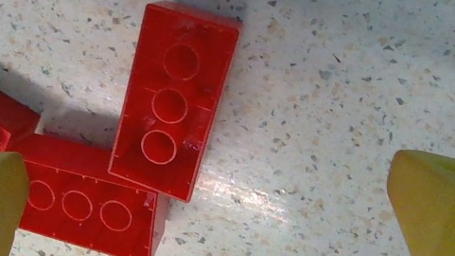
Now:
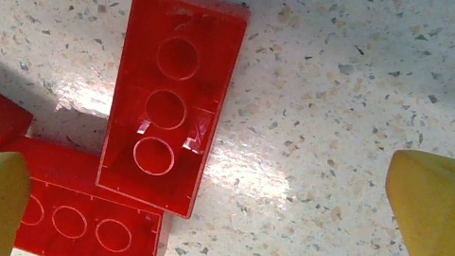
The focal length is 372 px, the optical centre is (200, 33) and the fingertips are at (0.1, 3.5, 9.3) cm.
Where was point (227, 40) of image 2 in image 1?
[223, 47]
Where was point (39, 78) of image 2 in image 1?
[58, 81]
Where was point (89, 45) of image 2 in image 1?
[103, 52]
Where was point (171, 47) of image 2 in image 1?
[176, 53]
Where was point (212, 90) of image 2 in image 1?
[209, 90]
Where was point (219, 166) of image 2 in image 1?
[216, 161]
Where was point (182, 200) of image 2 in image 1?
[182, 186]
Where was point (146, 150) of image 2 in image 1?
[152, 142]
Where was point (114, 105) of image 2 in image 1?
[126, 102]
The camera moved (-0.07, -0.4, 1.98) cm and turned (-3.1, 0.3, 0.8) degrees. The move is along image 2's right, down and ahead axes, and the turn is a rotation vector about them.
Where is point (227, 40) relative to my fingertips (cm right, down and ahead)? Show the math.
In image 1: (223, 47)
Lens distortion: small
With the camera's turn undone = (223, 47) rotated by (3.1, -0.3, -0.8) degrees = (221, 27)
Disparity in y = 27 - 40 = -13 px
Pixels from centre = 27 - 33 = -6 px
Depth = (focal length × move down - pixels from centre × move ahead) / disparity = (372 × (-0.4) - (-6) × 1.98) / (-13) = (-148.8 - (-11.88)) / (-13) = -136.92 / (-13) = 10.5 cm
Right of the camera = (x - centre x) × depth / focal length = (227 - 200) × 10.5 / 372 = 0.8 cm
Down from the camera = (y - centre y) × depth / focal length = (40 - 33) × 10.5 / 372 = 0.2 cm
Offset = (right, down, depth) - fingertips = (0.8, 0.2, 10.5) - (0.1, 3.5, 9.3) = (0.7, -3.3, 1.2) cm
Is that point where the fingertips would close? no
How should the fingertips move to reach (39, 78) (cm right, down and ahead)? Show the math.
In image 1: (58, 81)
Lens distortion: small
With the camera's turn undone = (58, 81) rotated by (3.1, -0.3, -0.8) degrees = (57, 63)
Disparity in x = 57 - 39 = 18 px
Pixels from centre = 57 - 200 = -143 px
Depth = (focal length × move right - pixels from centre × move ahead) / disparity = (372 × (-0.07) - (-143) × 1.98) / 18 = (-26.04 - (-283.14)) / 18 = 257.1 / 18 = 14.3 cm
Right of the camera = (x - centre x) × depth / focal length = (39 - 200) × 14.3 / 372 = -6.2 cm
Down from the camera = (y - centre y) × depth / focal length = (78 - 33) × 14.3 / 372 = 1.7 cm
Offset = (right, down, depth) - fingertips = (-6.2, 1.7, 14.3) - (0.1, 3.5, 9.3) = (-6.3, -1.8, 5.0) cm
Is that point where the fingertips would close? no
